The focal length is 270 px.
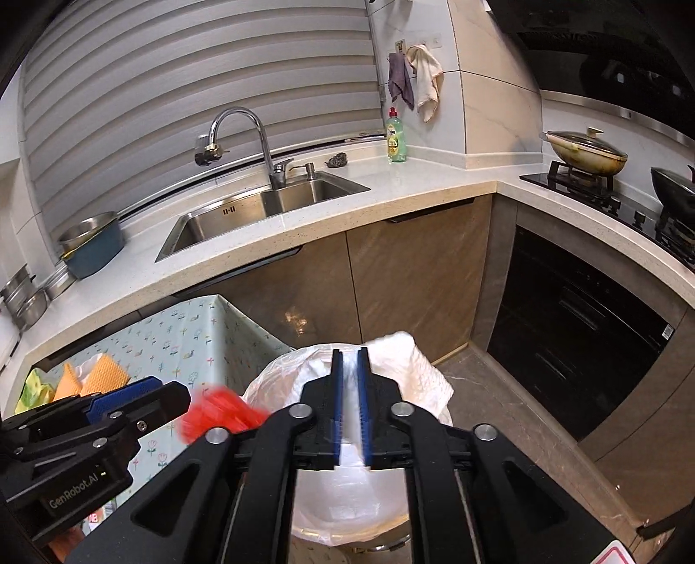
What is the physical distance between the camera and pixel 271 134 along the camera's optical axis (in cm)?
91.5

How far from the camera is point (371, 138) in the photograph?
3.529 feet

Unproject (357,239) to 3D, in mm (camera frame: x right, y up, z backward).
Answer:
(20, 121, -611)

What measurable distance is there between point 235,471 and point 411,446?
2.02 inches

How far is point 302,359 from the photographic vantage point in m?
0.341

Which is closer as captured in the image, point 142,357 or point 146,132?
point 142,357

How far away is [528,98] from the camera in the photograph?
2.364 ft

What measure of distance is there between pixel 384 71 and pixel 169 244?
42.76 inches

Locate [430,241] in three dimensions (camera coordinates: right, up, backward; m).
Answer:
(0.224, 0.140, -0.710)

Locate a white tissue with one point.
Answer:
[417, 368]

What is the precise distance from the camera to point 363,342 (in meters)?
0.808

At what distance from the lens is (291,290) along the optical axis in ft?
1.996

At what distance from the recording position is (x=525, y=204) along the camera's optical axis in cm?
62.5

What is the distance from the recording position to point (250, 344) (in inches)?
20.57

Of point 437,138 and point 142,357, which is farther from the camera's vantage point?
point 437,138

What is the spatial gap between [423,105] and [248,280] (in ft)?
2.769

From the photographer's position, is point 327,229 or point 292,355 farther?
point 327,229

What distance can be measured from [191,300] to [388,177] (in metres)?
0.637
